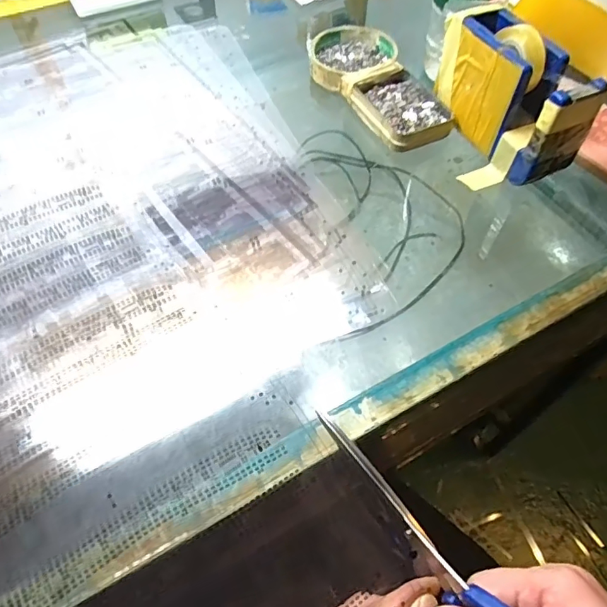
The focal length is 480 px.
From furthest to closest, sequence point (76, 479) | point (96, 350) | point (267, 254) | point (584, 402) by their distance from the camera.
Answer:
1. point (584, 402)
2. point (267, 254)
3. point (96, 350)
4. point (76, 479)

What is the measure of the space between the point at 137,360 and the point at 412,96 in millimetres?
339

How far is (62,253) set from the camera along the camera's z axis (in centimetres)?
35.3

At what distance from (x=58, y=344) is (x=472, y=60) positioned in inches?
14.66

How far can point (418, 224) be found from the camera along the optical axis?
608mm

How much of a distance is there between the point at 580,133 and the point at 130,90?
40.1 centimetres

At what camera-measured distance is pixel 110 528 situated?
23.3cm

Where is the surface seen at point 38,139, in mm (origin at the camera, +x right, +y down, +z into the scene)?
(-232, -144, 429)

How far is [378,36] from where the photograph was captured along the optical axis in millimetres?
497

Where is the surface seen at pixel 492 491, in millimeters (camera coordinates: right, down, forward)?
(407, 405, 1016)

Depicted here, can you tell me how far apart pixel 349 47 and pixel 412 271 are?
0.247 meters

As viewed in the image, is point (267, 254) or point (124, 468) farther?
point (267, 254)

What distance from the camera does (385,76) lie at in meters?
0.465

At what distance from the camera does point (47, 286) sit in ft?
1.104

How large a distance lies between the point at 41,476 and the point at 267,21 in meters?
0.828

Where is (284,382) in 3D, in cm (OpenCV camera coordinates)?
(-1.1, 4.9, 29.5)

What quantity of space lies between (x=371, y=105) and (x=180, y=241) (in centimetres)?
21.4

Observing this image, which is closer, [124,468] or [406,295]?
[124,468]

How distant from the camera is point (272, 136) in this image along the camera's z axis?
0.432 metres

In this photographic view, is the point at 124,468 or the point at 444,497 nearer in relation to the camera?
the point at 124,468

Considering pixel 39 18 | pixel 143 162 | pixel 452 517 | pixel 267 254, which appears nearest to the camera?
pixel 267 254

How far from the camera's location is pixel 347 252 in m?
0.579

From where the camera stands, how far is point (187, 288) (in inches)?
12.94
